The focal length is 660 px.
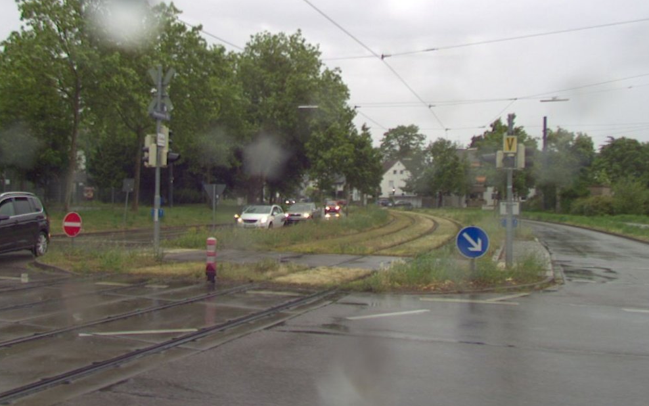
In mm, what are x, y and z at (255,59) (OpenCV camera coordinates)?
(-6513, -13120, 61052)

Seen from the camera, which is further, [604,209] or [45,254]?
[604,209]

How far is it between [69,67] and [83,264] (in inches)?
775

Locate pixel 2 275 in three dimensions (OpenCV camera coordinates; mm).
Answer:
(-6620, 1468, 12863)

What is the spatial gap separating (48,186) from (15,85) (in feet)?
61.9

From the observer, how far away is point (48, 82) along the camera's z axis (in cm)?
2882

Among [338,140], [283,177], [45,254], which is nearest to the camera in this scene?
[45,254]

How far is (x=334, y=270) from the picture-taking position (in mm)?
15069

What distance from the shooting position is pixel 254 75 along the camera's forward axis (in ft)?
184

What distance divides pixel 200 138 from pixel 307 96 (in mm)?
9617

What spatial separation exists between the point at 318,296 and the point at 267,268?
13.0 feet

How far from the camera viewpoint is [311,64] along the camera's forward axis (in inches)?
2197

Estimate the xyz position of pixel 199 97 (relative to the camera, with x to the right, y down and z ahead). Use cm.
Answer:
(-781, -638, 4008)

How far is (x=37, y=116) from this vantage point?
41.1m

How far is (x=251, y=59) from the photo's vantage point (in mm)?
58604

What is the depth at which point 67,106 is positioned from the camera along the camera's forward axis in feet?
109

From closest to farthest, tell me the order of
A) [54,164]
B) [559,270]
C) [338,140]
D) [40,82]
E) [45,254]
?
[559,270] → [45,254] → [40,82] → [338,140] → [54,164]

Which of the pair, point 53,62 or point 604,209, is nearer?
point 53,62

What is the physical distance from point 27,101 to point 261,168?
86.9ft

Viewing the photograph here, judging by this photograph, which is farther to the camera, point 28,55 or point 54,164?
point 54,164

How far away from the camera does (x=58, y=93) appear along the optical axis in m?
31.7

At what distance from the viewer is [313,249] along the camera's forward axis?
2263 centimetres

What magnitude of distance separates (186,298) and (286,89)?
142 ft
